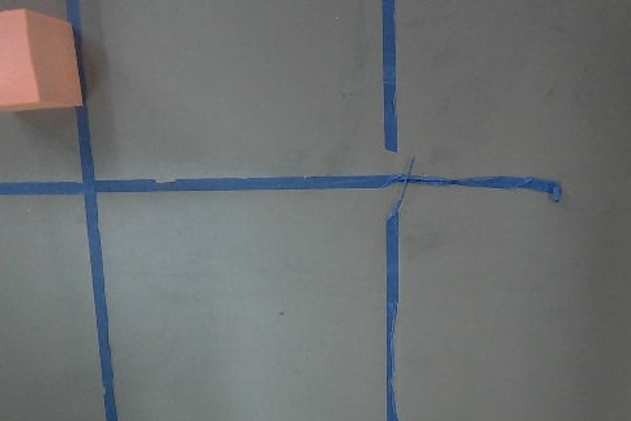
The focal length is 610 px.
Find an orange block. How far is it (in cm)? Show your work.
Location: (16, 51)
Endpoints: (20, 9), (20, 110)
Apparent span = 110 - 9 = 101 px
Physical span ~ 6.9 cm
Depth = focal length * physical span / apparent span = 610 * 6.9 / 101 = 41.7 cm
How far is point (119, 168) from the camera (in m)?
0.493
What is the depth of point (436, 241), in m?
0.500
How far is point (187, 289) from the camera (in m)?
0.512
